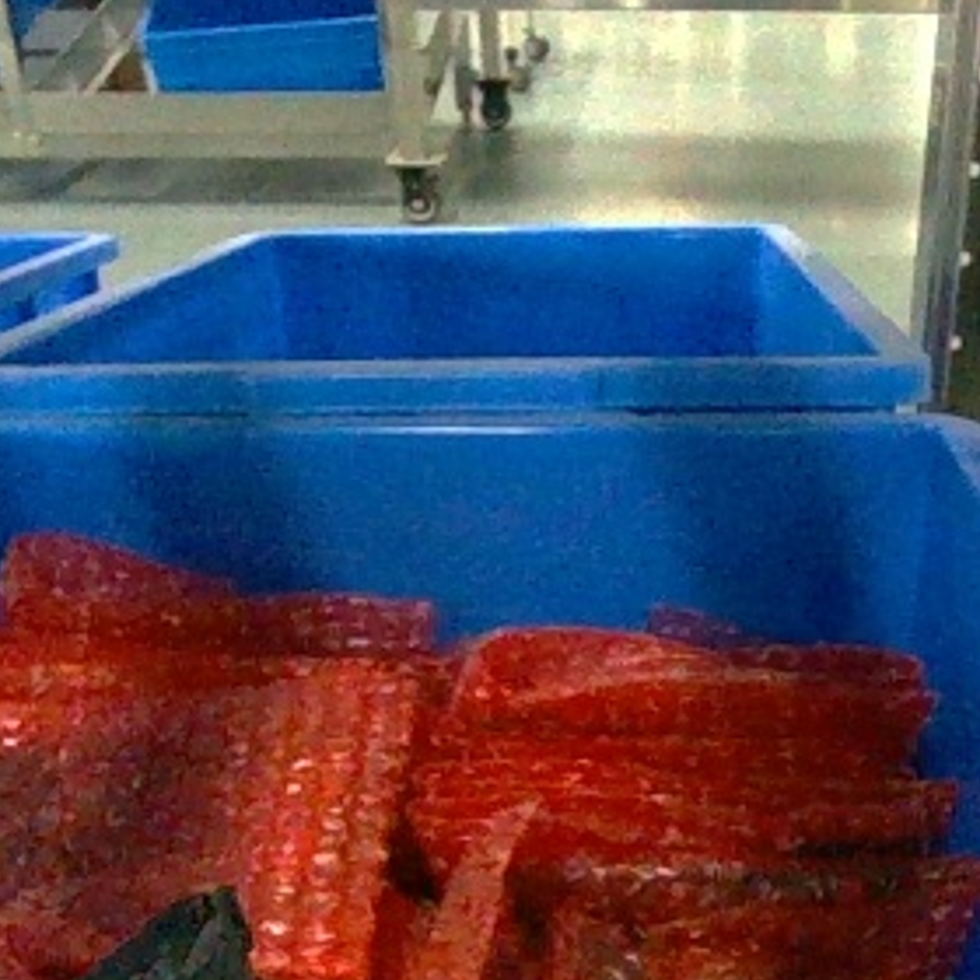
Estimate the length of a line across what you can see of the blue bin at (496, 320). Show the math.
Actual size ≈ 35.3 cm
Edge pixels: (39, 325), (879, 316)
Size in pixels = sqrt((879 - 39)^2 + (325 - 316)^2) = 840 px
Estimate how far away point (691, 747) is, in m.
0.398
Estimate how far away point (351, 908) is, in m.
0.334
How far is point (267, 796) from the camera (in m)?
0.366
